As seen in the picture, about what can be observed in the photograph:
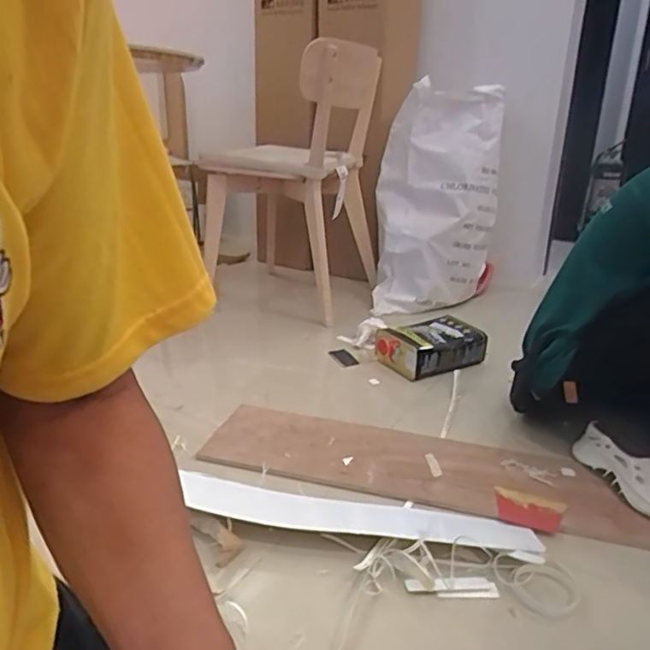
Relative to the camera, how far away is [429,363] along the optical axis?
4.446 ft

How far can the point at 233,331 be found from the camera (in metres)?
2.014

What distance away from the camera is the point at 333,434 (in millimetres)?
1125

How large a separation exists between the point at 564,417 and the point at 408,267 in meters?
0.779

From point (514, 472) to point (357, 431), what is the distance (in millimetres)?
306

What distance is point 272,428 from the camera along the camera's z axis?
1.144 m

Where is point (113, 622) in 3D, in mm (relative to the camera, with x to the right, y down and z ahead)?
(-110, 154, 291)

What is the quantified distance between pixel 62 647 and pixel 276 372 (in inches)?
61.77

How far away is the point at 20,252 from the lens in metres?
0.225

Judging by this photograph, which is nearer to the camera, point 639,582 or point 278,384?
point 639,582

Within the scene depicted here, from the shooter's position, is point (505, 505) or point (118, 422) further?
point (505, 505)

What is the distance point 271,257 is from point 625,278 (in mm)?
1442

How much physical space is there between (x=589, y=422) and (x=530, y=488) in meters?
0.197

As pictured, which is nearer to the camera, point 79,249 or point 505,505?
point 79,249

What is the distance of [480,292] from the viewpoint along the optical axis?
2008 millimetres

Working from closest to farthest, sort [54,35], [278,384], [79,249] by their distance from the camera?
[54,35], [79,249], [278,384]

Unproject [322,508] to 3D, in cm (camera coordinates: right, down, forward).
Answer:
(-0.4, 31.7, 97.0)

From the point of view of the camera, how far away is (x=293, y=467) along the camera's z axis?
1.046m

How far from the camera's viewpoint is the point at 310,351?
1.924 metres

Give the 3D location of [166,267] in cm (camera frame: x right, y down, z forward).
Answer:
(-9.4, -3.4, 33.5)

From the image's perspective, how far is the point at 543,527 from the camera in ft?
3.011

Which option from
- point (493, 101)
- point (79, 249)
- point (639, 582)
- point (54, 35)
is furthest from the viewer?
point (493, 101)

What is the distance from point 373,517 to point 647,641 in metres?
0.412
